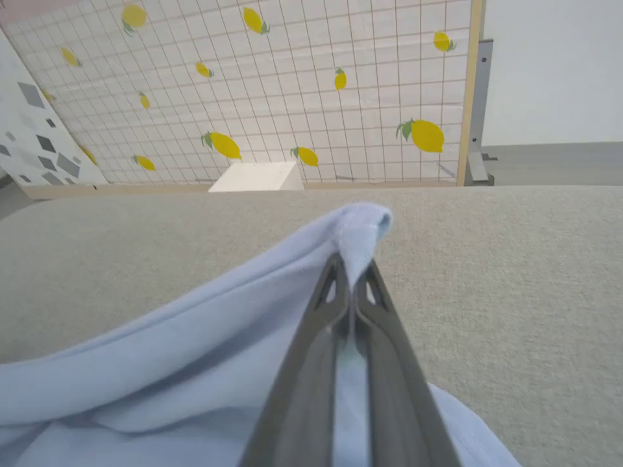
Taking depth into account, what's the distance between point [180, 43] and point [225, 40]? (Unit: centimetres)
12.7 centimetres.

What distance separates point [457, 205] from the camera? (Unit: centimetres)
33.0 centimetres.

Which one is closer up, point [225, 40] or point [246, 120]?
Point [225, 40].

